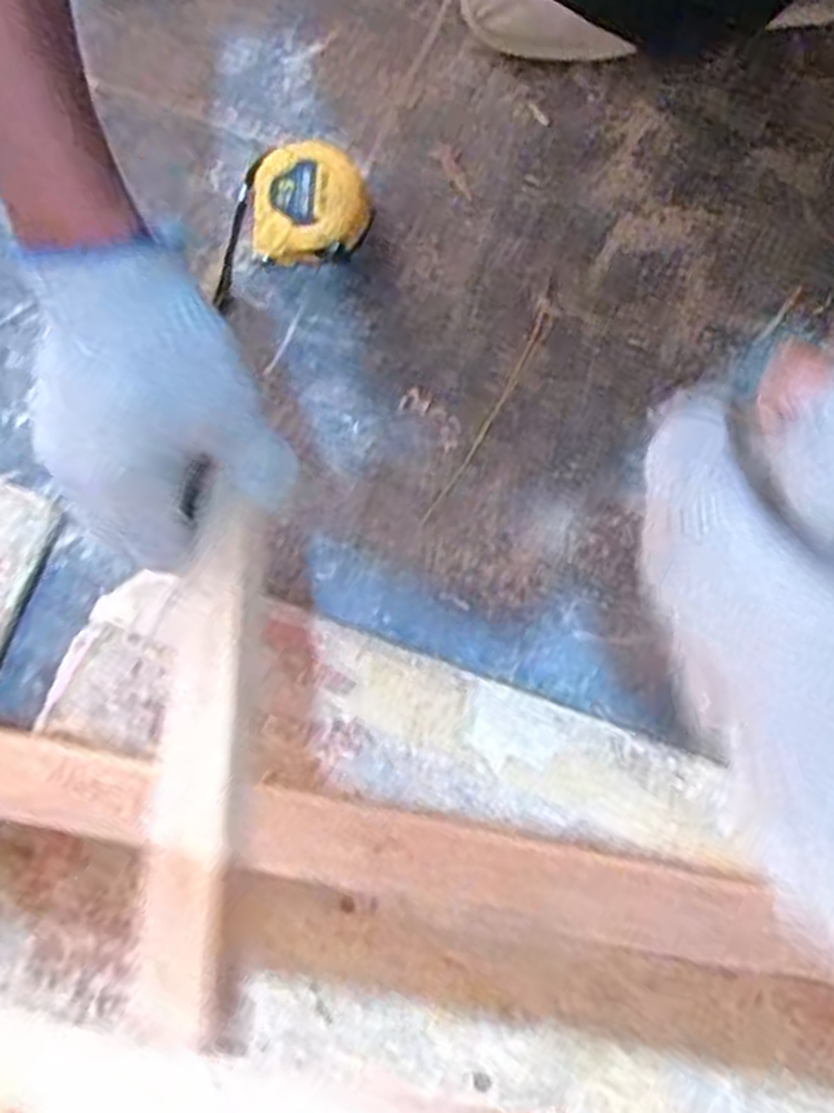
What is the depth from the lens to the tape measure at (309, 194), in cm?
58.3
